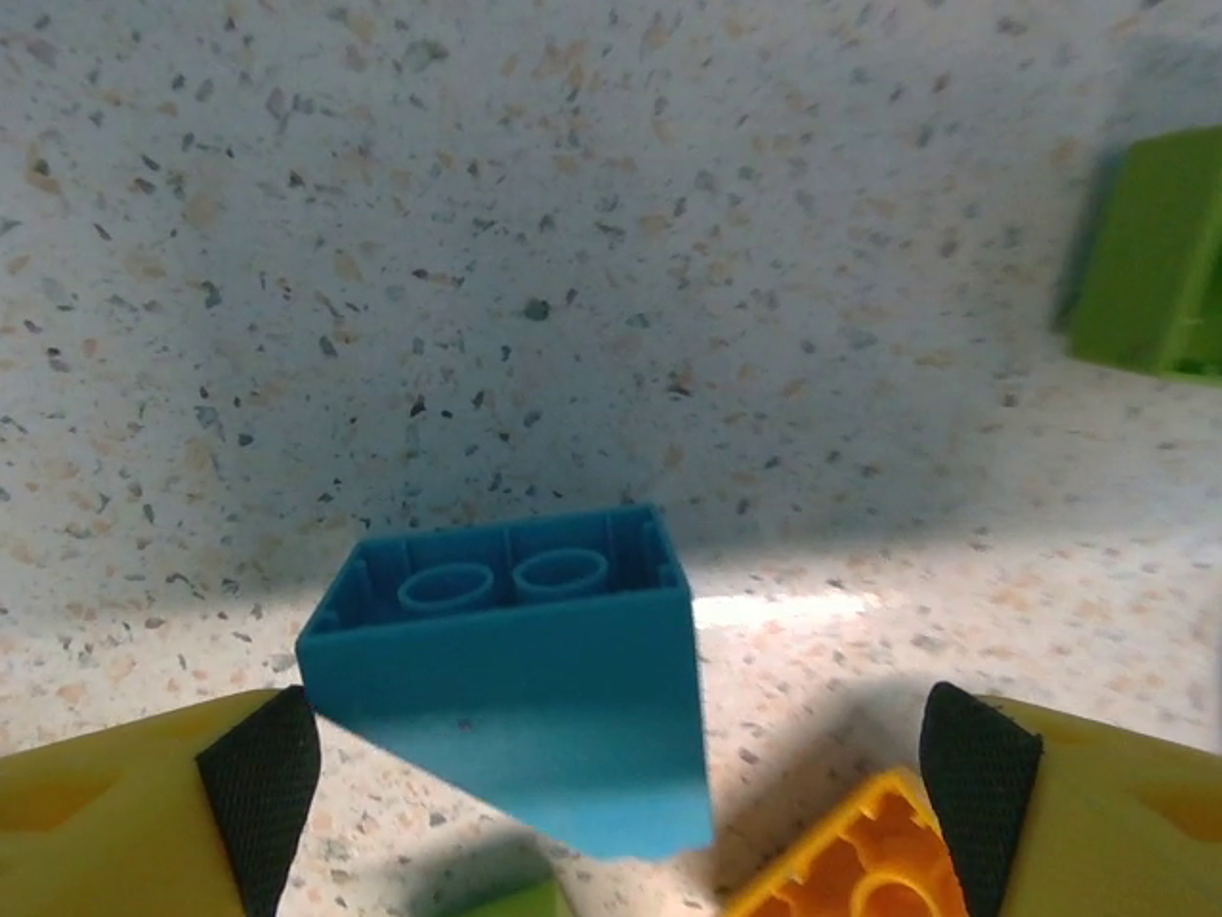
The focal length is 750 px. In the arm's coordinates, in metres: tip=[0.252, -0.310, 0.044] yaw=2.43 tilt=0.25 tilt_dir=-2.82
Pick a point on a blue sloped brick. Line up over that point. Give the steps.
Blue sloped brick: pixel (512, 677)
Where the gripper would land: (620, 730)
Error right in the image ~ -0.014 m
Error up in the image ~ 0.008 m
Image right, in the arm's axes = (cos(yaw), sin(yaw)) = (cos(2.43), sin(2.43)) = (-0.757, 0.653)
Image up, in the arm's axes = (-sin(yaw), cos(yaw)) = (-0.653, -0.757)
Move = error right * image right + error up * image up = -0.014 * (-0.757, 0.653) + 0.008 * (-0.653, -0.757) = (0.005, -0.015) m
Target = tip + move = (0.252, -0.310) + (0.005, -0.015) = (0.257, -0.325) m
Length of the move = sqrt(0.005**2 + (-0.015)**2) = 0.016 m
Lined up before the move (within 0.02 m)? 0.016 < 0.02, so yes
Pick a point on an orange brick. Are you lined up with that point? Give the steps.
Orange brick: pixel (854, 866)
Where the gripper would land: (620, 730)
Error right in the image ~ 0.042 m
Error up in the image ~ -0.042 m
Image right, in the arm's axes = (cos(yaw), sin(yaw)) = (cos(2.43), sin(2.43)) = (-0.757, 0.653)
Image up, in the arm's axes = (-sin(yaw), cos(yaw)) = (-0.653, -0.757)
Move = error right * image right + error up * image up = 0.042 * (-0.757, 0.653) + (-0.042) * (-0.653, -0.757) = (-0.004, 0.059) m
Target = tip + move = (0.252, -0.310) + (-0.004, 0.059) = (0.248, -0.251) m
Length of the move = sqrt((-0.004)**2 + 0.059**2) = 0.059 m
Lined up (within 0.02 m)? 0.059 >= 0.02, so no
